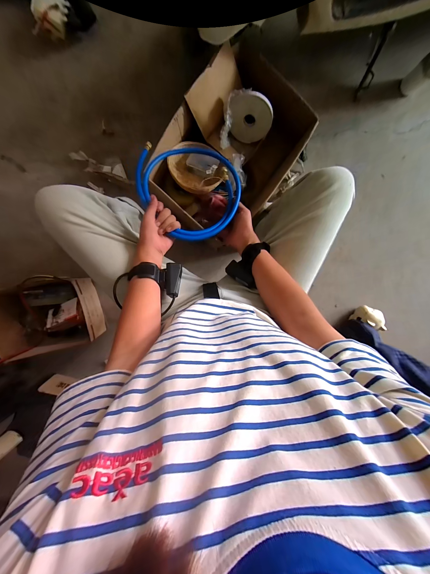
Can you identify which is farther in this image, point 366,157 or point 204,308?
point 366,157

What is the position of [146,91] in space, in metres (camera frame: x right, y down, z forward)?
(-0.273, -0.784, 0.828)

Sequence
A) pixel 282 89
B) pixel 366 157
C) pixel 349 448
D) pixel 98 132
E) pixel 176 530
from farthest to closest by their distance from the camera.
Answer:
pixel 366 157 → pixel 98 132 → pixel 282 89 → pixel 349 448 → pixel 176 530

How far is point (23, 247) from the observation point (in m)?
0.82

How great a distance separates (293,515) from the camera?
0.398 ft

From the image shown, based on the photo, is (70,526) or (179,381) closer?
(70,526)

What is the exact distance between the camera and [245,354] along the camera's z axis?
242mm

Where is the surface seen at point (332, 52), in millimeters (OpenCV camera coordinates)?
(471, -941, 830)

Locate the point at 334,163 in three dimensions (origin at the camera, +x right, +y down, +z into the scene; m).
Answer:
(0.518, -0.533, 0.892)

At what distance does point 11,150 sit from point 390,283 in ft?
5.58

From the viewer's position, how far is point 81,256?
41.3 centimetres

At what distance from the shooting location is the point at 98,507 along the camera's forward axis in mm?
131

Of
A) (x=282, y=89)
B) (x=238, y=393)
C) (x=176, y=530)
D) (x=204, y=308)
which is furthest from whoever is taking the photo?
(x=282, y=89)

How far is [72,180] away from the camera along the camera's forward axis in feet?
2.69

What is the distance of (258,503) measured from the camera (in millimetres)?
127

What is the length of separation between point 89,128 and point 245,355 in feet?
3.37

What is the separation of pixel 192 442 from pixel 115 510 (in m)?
0.06

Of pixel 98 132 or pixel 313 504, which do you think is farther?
pixel 98 132

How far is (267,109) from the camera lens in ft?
2.35

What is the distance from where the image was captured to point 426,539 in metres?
0.12

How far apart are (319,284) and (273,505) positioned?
1.01 m

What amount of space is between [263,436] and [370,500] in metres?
0.07

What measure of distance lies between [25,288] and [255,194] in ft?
3.03
